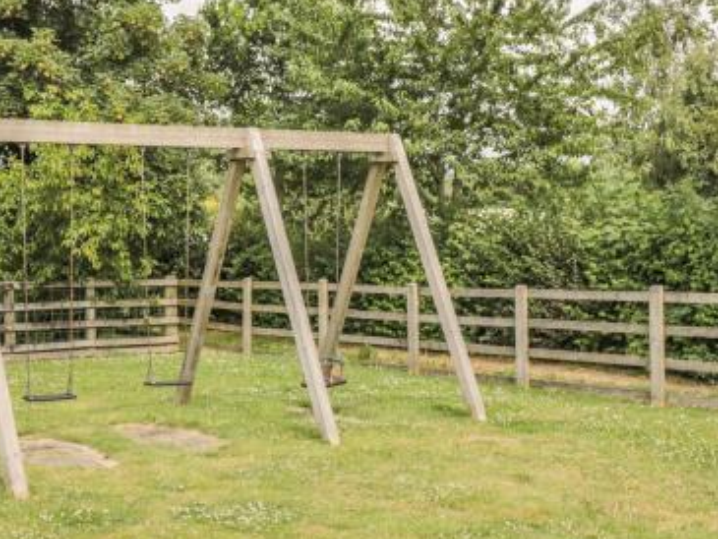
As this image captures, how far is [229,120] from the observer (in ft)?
83.0

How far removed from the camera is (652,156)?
26693mm

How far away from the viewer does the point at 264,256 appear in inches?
740

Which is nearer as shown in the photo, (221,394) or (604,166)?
(221,394)

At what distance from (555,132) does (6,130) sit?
39.7ft

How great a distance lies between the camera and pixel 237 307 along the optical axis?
17.5 meters

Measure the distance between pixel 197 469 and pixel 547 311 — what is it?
26.0 ft

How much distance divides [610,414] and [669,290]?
310 cm

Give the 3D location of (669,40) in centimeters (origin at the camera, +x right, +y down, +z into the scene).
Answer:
(1230, -917, 4238)

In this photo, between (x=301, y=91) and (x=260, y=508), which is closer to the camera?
(x=260, y=508)

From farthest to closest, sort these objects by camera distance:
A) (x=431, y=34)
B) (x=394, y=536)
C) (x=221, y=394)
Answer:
(x=431, y=34) > (x=221, y=394) > (x=394, y=536)

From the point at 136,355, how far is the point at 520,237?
656 cm

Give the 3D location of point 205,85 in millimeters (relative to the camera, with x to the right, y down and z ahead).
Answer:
(-3182, -3823, 21196)

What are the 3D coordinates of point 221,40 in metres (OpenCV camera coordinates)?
(-3.88, -6.48, 28.78)

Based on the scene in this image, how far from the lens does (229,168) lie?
35.4 feet

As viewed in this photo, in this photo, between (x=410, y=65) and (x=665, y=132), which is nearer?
(x=410, y=65)

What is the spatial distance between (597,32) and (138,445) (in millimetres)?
12928

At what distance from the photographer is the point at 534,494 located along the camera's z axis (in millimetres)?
7821

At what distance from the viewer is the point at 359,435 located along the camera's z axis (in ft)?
32.6

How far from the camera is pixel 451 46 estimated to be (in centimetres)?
1803

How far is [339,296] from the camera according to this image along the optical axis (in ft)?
39.2

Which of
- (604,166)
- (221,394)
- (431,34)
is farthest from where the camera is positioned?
(604,166)

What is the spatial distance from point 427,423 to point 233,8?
67.1 feet
